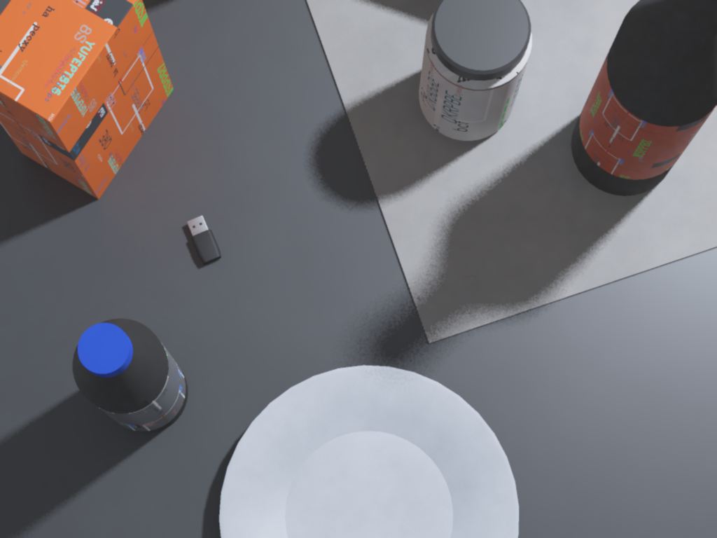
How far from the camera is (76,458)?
38.06 inches

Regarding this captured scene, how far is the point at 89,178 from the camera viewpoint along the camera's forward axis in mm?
968

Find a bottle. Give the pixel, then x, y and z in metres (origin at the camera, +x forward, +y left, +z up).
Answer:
[129,375], at (0.831, 0.136, -0.064)

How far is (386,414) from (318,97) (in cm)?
24.1

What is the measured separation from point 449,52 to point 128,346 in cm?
27.9

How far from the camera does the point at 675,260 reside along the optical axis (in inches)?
39.32

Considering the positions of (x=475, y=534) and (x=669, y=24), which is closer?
(x=669, y=24)

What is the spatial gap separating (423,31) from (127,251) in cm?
27.4

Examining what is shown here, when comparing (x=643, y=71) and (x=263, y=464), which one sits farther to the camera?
(x=263, y=464)

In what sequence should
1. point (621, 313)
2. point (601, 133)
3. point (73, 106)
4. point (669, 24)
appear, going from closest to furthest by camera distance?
point (669, 24), point (73, 106), point (601, 133), point (621, 313)

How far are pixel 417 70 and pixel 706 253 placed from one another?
248mm

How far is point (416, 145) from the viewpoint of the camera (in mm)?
1019

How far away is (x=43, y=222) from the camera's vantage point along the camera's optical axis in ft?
3.303

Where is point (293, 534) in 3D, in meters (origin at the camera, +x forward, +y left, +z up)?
(0.951, 0.045, -0.181)

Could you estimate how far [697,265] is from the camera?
100.0 centimetres

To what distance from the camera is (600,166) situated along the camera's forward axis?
97.2 centimetres

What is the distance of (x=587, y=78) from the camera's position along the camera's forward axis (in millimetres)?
1031

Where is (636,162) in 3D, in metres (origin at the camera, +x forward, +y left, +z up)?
(0.935, -0.187, 0.072)
